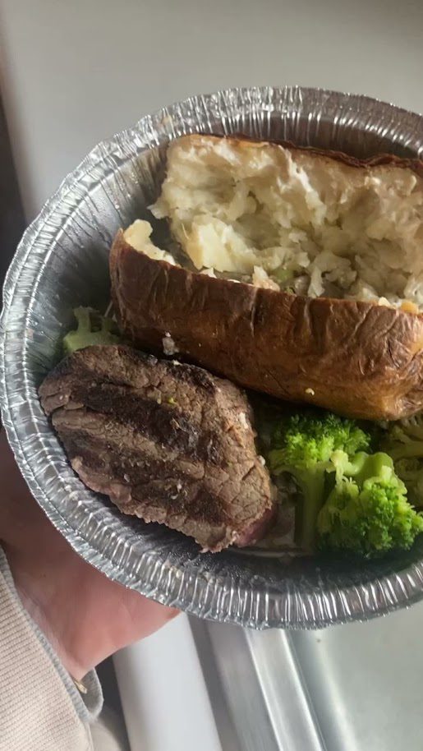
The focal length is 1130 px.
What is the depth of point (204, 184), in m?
0.433
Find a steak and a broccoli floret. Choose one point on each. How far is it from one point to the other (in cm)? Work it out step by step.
Steak: pixel (163, 442), depth ≈ 40.0 cm
Broccoli floret: pixel (314, 462), depth ≈ 40.6 cm
Offset in the image plane ≈ 5.5 cm
Depth offset = 40.6 − 40.0 = 0.6 cm
Straight-line distance = √(offset in the image plane² + depth offset²) = √(5.5² + 0.6²) = 5.5 cm
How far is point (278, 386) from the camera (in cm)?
40.9
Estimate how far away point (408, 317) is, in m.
0.384
